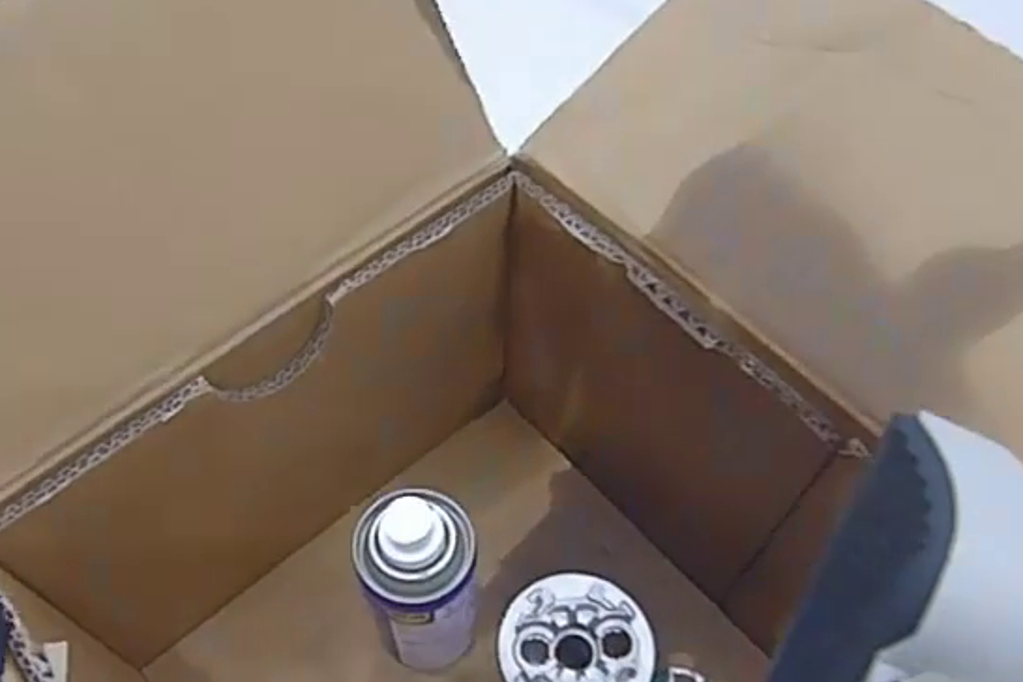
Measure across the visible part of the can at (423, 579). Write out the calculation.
Real size: about 4.0 cm
Endpoints: (359, 581), (475, 578)
Apparent size = sqrt((475 - 359)^2 + (581 - 578)^2) = 116 px
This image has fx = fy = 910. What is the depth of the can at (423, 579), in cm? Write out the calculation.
Depth = focal length * real size / apparent size = 910 * 4.0 / 116 = 31.4 cm
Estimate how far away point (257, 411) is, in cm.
32.6
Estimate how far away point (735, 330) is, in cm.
28.4
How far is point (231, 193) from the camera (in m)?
0.289
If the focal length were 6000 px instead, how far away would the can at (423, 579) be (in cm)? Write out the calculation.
Depth = focal length * real size / apparent size = 6000 * 4.0 / 116 = 206.9 cm
